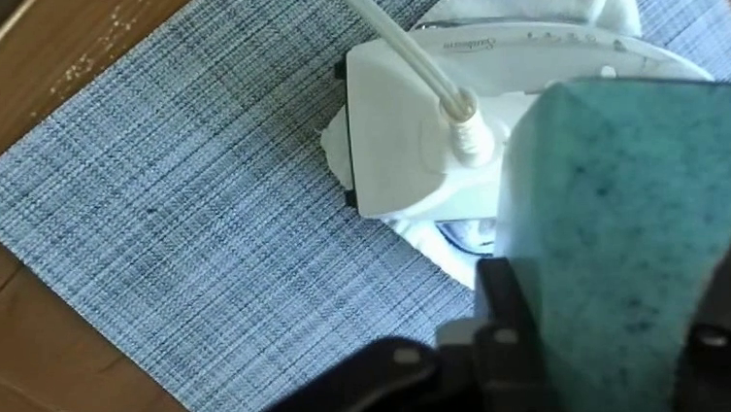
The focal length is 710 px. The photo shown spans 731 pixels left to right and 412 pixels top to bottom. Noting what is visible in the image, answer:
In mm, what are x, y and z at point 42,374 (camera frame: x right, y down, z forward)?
(-189, 99, 424)

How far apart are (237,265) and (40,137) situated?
130 millimetres

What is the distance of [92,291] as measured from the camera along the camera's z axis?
1.371ft

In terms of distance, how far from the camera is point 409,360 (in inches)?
4.58

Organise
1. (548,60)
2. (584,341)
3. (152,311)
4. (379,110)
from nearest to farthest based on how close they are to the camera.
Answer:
(584,341) < (379,110) < (548,60) < (152,311)

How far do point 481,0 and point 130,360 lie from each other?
12.01 inches

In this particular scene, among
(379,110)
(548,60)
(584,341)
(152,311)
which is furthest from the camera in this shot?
(152,311)

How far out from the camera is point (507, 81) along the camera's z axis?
15.29 inches

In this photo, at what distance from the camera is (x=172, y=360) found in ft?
1.440

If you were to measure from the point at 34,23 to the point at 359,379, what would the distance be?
0.347 m

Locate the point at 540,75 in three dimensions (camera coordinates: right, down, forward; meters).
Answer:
(0.096, -0.072, 0.388)

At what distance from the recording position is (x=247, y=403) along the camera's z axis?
456 millimetres

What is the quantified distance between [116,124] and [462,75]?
193 millimetres

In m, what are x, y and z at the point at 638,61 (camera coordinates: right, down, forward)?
(0.154, -0.081, 0.398)

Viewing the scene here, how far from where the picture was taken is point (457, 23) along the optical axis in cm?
43.1

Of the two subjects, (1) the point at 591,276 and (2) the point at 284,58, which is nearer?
(1) the point at 591,276

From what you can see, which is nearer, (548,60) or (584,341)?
(584,341)

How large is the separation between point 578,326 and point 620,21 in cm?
36.6

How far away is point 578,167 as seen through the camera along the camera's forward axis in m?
0.127

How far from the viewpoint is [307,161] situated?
0.433m

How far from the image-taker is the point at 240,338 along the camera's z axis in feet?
1.462

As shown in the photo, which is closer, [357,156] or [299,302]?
[357,156]

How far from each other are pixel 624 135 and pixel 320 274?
0.335m
